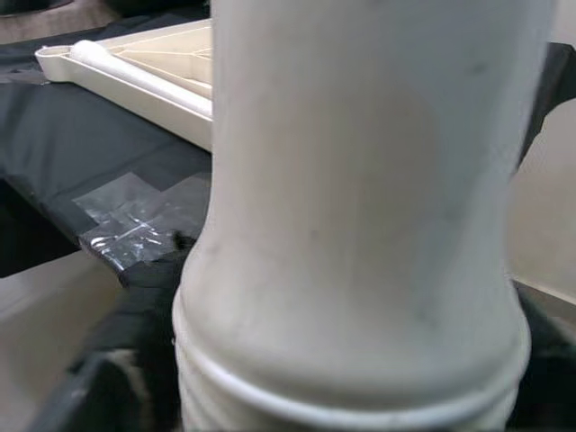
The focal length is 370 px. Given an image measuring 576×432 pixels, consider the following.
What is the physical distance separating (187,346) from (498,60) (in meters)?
0.066

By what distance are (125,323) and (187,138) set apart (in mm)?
321

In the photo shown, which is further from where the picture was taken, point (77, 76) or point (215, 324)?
point (77, 76)

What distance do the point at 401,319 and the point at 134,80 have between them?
0.428m

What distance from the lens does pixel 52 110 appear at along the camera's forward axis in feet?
1.410

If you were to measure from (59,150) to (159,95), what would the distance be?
11.0cm

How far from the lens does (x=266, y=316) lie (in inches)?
2.33

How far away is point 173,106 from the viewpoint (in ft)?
1.184

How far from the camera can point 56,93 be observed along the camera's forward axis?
47.2 cm

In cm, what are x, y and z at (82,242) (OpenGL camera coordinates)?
(-15.0, -2.0, -26.3)

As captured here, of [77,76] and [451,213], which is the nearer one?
[451,213]

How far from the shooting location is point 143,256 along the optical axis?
0.805 ft

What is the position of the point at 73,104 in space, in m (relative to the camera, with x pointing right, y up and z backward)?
(-0.264, 0.134, -0.444)

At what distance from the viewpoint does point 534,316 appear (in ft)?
0.220

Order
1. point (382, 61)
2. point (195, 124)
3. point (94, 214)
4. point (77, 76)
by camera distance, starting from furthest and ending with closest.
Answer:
1. point (77, 76)
2. point (195, 124)
3. point (94, 214)
4. point (382, 61)

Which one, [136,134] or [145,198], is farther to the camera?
[136,134]

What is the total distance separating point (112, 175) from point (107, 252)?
3.87 inches

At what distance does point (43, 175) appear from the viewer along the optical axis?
0.323m

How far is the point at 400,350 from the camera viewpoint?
5.7 cm

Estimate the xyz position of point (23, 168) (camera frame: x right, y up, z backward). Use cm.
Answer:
(-24.2, 4.2, -33.2)

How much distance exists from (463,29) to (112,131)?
40.4 centimetres

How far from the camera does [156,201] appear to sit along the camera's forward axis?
29.3 centimetres

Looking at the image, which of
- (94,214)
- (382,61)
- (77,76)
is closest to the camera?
(382,61)
